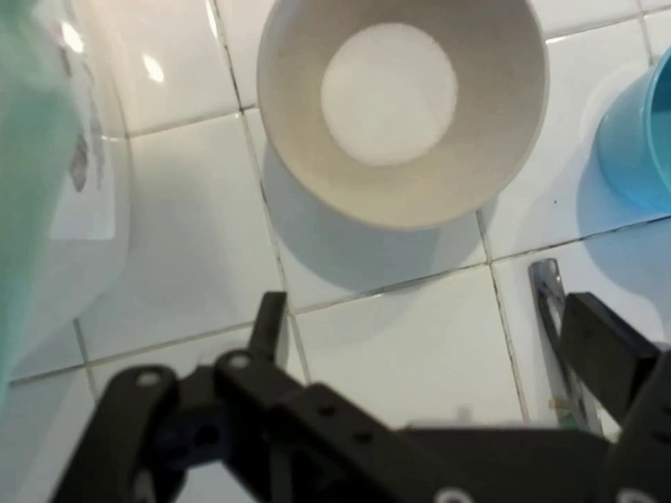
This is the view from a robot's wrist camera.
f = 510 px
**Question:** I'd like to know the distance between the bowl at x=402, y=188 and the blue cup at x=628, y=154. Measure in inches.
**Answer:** 4.2 in

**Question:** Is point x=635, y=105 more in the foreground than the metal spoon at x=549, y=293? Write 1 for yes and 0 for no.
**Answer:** 1

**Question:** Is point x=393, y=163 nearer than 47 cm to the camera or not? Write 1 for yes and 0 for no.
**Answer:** 1

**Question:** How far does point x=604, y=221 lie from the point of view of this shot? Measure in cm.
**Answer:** 28.5 cm

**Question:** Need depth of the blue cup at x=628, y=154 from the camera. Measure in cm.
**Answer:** 24.1 cm

